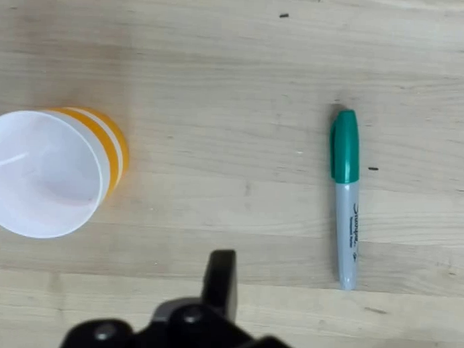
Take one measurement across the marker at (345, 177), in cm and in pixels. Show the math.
Actual span ≈ 13.9 cm
Edges: (343, 111), (349, 289)
Apparent span = sqrt((349 - 343)^2 + (289 - 111)^2) = 178 px
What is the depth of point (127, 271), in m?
0.383
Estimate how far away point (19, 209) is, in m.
0.293
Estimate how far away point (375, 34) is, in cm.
34.5
